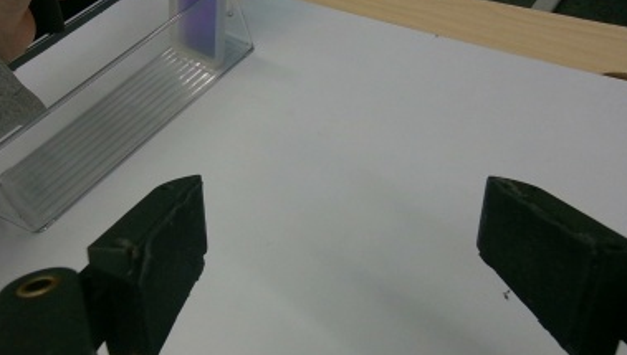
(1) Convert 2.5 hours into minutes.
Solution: 2.5 hours is 150 minutes.
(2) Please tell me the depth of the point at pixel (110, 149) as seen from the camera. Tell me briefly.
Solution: 306 millimetres or so.
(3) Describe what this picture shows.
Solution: Two dark gripper fingers reach over a mostly bare white surface, with a clear plastic tray holding a purple item at the upper left and a light wood strip along the top.
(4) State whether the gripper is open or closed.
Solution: Open
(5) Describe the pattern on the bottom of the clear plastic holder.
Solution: Parallel lengthwise ridges
